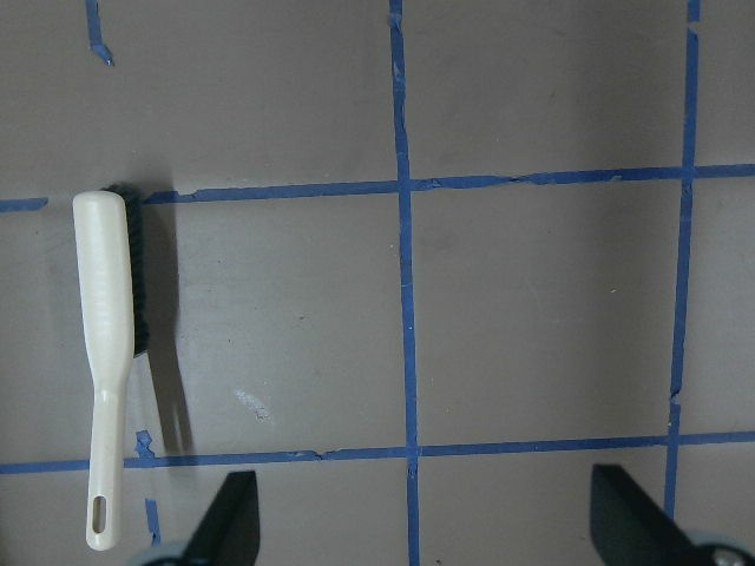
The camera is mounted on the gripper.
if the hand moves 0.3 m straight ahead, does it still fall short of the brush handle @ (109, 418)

no

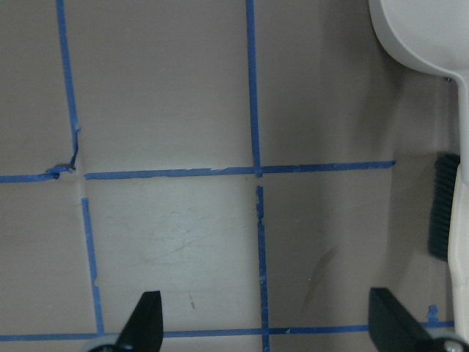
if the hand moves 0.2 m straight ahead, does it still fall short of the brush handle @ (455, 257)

yes

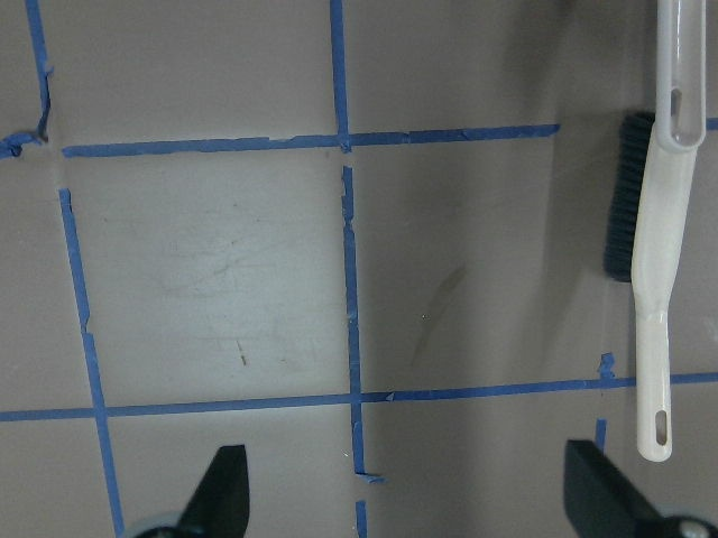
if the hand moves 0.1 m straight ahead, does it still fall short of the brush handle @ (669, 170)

yes

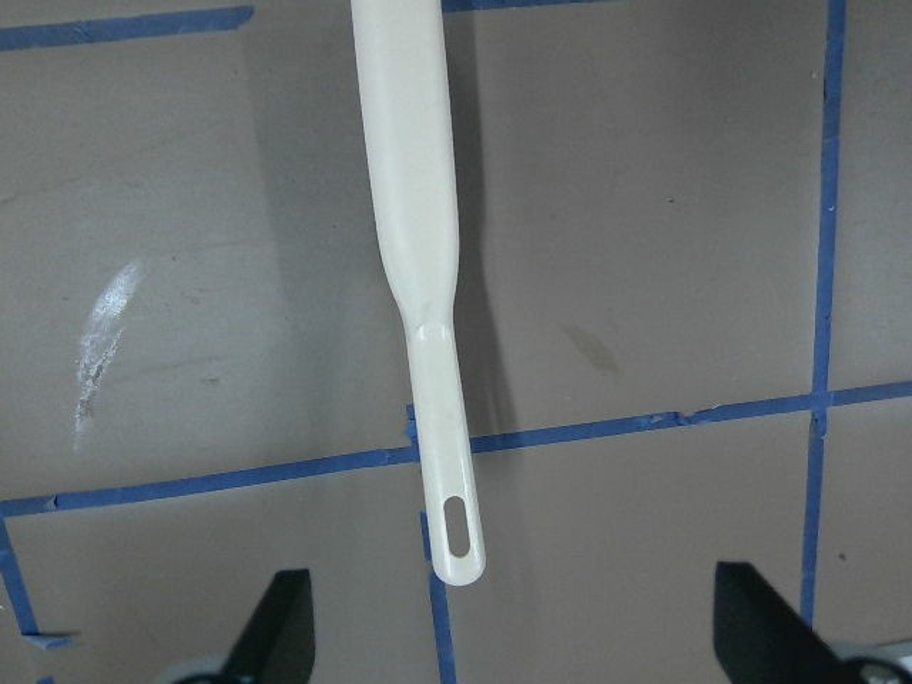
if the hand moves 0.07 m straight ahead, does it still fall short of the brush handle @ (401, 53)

yes

